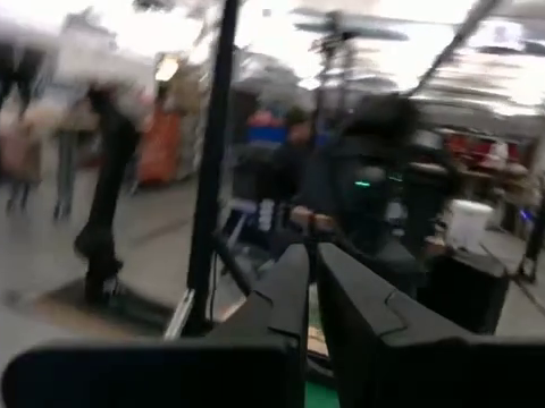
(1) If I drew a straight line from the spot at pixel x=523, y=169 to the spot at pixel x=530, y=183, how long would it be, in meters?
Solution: 0.188
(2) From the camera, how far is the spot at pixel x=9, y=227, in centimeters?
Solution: 320.2
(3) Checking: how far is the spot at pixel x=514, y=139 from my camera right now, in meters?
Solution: 4.422
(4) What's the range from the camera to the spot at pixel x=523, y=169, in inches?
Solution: 175.3
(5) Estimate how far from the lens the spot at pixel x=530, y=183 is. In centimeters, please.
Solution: 445.9
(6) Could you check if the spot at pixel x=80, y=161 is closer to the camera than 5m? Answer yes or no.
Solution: yes
